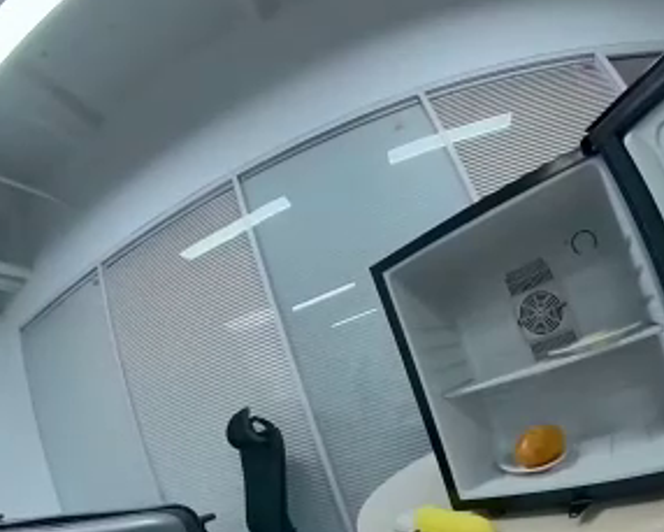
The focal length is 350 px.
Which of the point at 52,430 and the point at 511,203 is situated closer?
the point at 511,203

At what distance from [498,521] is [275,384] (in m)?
1.369

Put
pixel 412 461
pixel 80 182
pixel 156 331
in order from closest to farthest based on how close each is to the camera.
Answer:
pixel 412 461 < pixel 156 331 < pixel 80 182

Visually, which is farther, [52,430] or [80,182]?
[80,182]

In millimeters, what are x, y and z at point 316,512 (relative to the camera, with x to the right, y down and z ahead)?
(-88, 1166, 1400)

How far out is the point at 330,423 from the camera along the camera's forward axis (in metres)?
1.513

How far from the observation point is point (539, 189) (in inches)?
17.81

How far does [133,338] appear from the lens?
1989mm

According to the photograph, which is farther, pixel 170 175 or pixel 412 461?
pixel 170 175

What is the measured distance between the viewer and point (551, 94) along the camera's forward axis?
169.8 cm

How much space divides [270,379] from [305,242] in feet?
2.314

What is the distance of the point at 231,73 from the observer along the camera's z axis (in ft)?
7.598

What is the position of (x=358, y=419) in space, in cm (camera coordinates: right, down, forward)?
(12.1, 68.8, 148.5)

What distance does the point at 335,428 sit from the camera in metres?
1.501

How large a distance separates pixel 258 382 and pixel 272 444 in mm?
440

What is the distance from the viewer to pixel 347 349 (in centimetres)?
159.5

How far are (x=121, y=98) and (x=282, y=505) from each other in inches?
121.28

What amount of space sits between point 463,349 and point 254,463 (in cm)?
117.9

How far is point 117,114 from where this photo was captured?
259.7 centimetres

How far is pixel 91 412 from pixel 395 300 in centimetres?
237.2

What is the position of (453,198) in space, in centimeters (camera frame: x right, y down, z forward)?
(56.3, -33.5, 166.8)

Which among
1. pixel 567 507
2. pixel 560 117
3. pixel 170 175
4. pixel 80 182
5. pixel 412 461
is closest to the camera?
pixel 567 507

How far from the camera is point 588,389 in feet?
1.699
